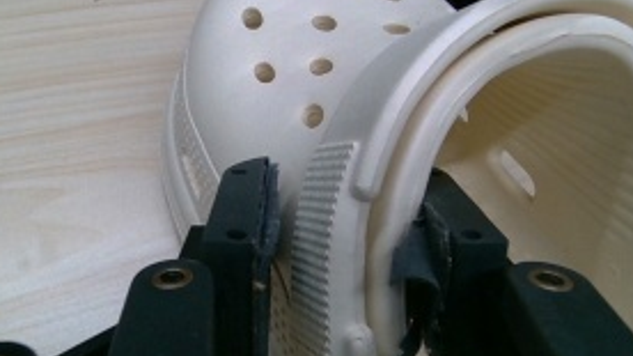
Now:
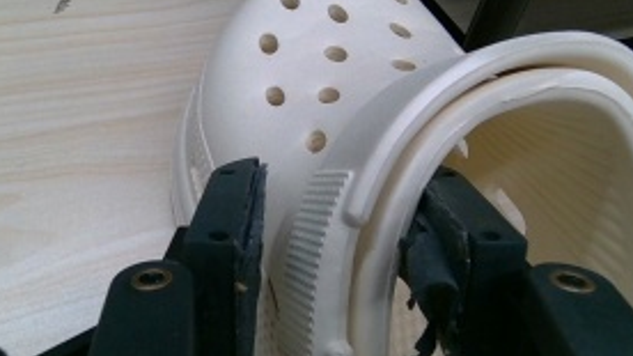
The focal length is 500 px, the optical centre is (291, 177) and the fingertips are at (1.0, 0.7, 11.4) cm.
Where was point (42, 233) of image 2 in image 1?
[86, 228]
